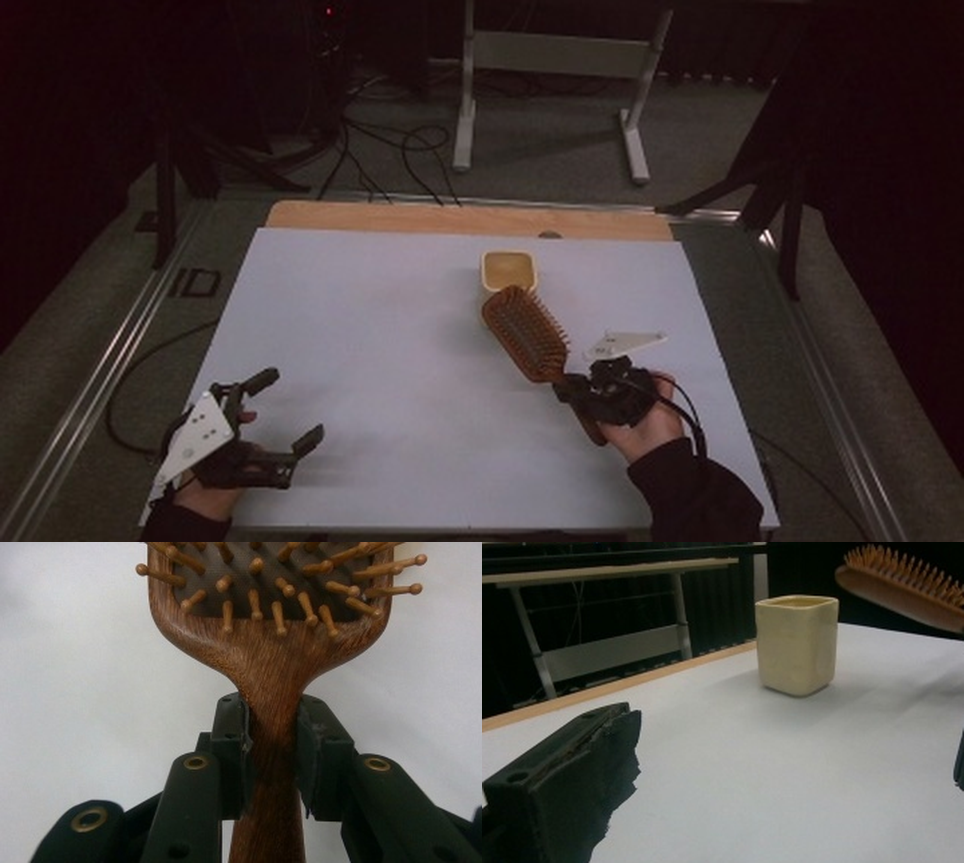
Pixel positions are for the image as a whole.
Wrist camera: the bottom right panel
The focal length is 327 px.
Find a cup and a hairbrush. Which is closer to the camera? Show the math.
Cup: pixel (796, 641), depth ≈ 36.8 cm
Hairbrush: pixel (910, 587), depth ≈ 30.8 cm
Depths: 30.8 < 36.8
Closer to the camera: hairbrush
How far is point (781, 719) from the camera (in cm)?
35.7
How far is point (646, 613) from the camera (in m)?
1.969
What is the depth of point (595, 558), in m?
1.010
